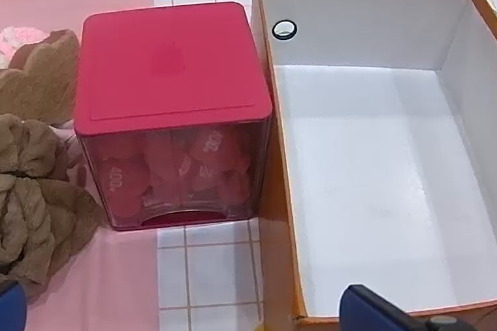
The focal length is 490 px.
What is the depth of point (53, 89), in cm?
41.5
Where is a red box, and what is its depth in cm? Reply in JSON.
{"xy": [172, 89], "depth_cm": 30.3}
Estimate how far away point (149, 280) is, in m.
0.357
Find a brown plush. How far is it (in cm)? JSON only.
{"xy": [37, 86], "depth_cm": 39.9}
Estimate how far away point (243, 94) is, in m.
0.298
